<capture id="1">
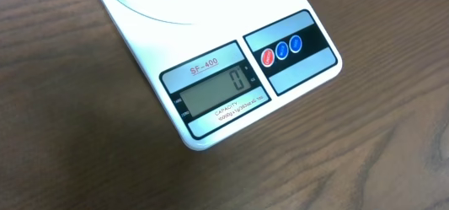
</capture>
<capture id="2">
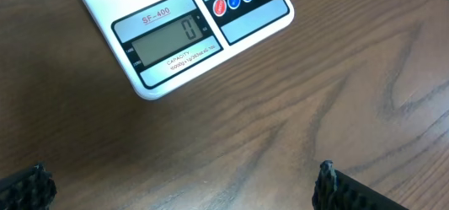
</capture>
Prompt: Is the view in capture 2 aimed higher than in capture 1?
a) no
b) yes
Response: a

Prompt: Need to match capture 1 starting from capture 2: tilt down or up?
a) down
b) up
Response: b

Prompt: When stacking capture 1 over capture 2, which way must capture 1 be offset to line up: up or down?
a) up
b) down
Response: a

